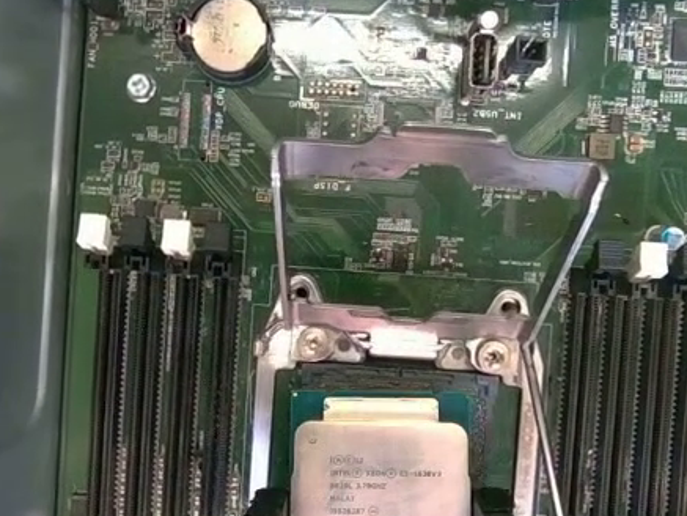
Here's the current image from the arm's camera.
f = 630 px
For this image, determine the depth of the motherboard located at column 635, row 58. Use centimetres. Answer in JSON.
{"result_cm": 16.6}

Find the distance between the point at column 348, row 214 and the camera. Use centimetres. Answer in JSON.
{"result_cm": 16.7}

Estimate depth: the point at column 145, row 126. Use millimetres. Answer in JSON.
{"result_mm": 168}

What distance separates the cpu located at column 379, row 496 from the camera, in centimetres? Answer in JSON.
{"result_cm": 15.2}

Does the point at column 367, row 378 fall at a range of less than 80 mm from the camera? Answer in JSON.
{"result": false}

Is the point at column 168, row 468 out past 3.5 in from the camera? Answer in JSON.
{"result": true}

